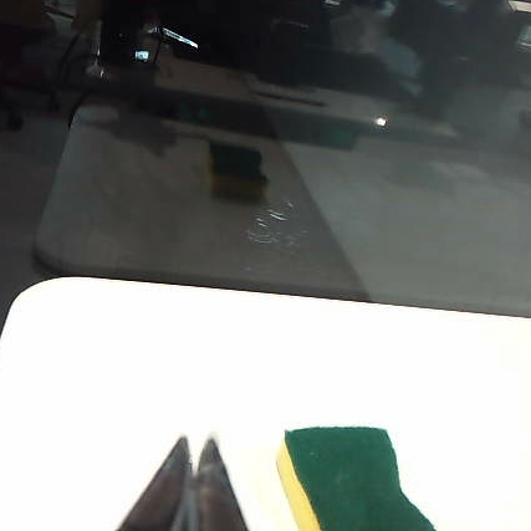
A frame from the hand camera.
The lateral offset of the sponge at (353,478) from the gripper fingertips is 7 centimetres to the right.
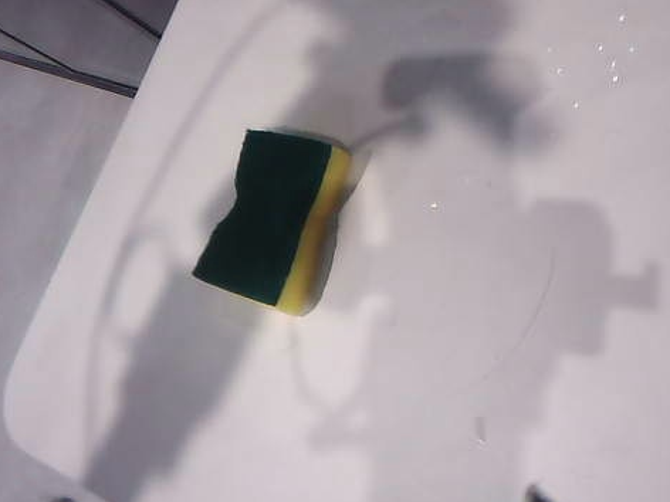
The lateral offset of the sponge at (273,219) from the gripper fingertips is 5 centimetres to the left.
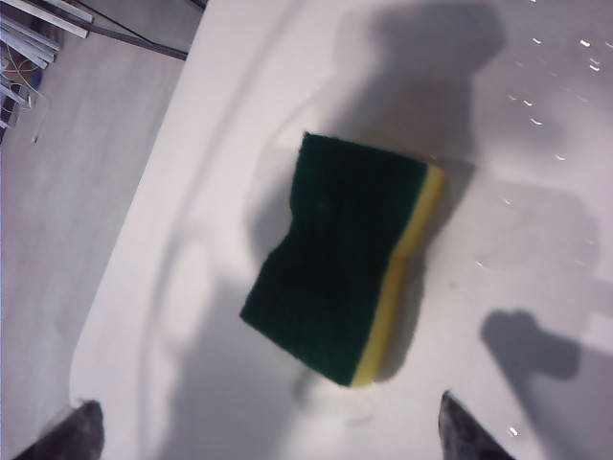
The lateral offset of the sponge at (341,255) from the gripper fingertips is 2 centimetres to the right.
